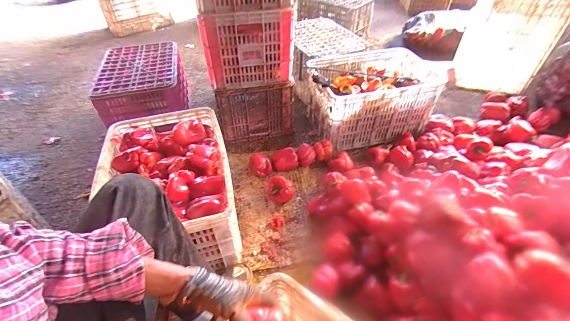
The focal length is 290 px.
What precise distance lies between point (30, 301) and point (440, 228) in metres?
0.74

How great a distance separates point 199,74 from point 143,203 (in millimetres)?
1769

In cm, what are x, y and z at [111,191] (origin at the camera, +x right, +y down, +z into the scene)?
(-28.3, 5.0, 46.7)

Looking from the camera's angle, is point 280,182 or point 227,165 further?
point 280,182

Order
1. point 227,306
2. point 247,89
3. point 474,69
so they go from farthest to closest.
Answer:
1. point 474,69
2. point 247,89
3. point 227,306

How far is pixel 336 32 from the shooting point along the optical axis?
5.516 feet

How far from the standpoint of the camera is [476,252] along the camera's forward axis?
59.5 centimetres

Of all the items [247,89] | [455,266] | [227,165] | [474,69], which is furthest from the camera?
[474,69]

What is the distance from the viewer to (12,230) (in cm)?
32.2

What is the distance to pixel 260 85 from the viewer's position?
3.932 ft

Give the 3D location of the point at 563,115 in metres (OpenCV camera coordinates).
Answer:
(1.301, -0.211, 1.338)

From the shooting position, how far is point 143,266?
0.38 m

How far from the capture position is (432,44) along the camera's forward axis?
2058 mm

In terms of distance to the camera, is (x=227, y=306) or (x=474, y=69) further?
(x=474, y=69)

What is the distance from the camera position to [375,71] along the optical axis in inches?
56.50

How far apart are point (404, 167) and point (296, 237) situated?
489mm

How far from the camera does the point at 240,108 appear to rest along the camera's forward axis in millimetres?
1211

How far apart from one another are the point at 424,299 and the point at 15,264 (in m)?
0.72

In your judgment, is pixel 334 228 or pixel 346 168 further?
pixel 346 168

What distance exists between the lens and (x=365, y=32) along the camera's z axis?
2.43 metres

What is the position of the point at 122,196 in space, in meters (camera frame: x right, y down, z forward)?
(-0.265, 0.058, 0.467)

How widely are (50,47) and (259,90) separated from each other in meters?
1.21

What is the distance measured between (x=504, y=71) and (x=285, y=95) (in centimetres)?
122.0
